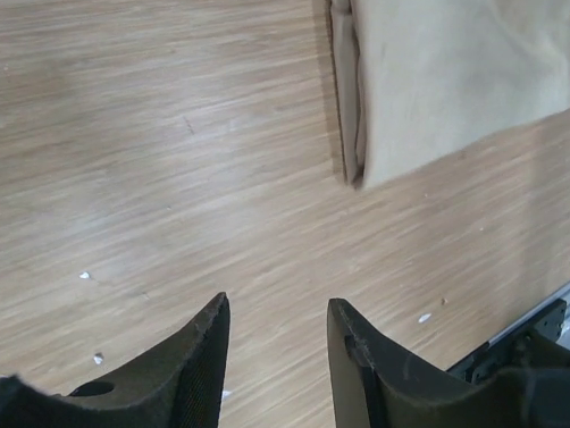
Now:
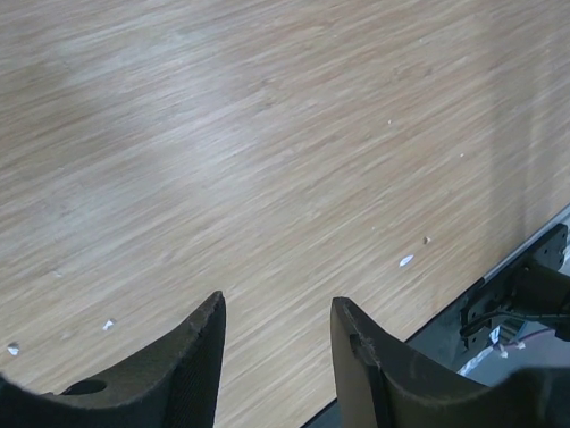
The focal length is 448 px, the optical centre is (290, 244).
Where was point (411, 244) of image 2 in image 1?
[430, 304]
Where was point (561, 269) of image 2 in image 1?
[558, 341]
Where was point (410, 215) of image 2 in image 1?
[433, 277]
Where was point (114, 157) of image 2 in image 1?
[209, 203]
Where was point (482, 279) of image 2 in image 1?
[487, 343]
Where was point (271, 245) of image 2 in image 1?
[317, 292]
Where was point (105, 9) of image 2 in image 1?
[226, 87]
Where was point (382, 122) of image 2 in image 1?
[420, 194]
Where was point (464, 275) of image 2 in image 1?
[472, 337]
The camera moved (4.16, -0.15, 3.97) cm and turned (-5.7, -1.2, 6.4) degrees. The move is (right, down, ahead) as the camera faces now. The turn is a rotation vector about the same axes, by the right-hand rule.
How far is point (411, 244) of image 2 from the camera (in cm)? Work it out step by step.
In image 1: (430, 304)
Lens distortion: small
Without the rotation = (430, 304) rotated by (5.7, 1.2, -6.4) degrees = (443, 243)
Shift in x = 443 − 411 = 32 px
Pixels from centre = 443 − 290 = 153 px
Depth = (focal length × move right − pixels from centre × move ahead) / shift = (448 × 4.16 − 153 × 3.97) / 32 = (1863.68 − 607.41) / 32 = 1256.27 / 32 = 39.3 cm
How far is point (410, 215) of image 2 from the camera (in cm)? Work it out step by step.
In image 1: (433, 277)
Lens distortion: small
Without the rotation = (433, 277) rotated by (5.7, 1.2, -6.4) degrees = (444, 216)
Shift in x = 444 − 410 = 34 px
Pixels from centre = 444 − 290 = 154 px
Depth = (focal length × move right − pixels from centre × move ahead) / shift = (448 × 4.16 − 154 × 3.97) / 34 = (1863.68 − 611.38) / 34 = 1252.3 / 34 = 36.8 cm
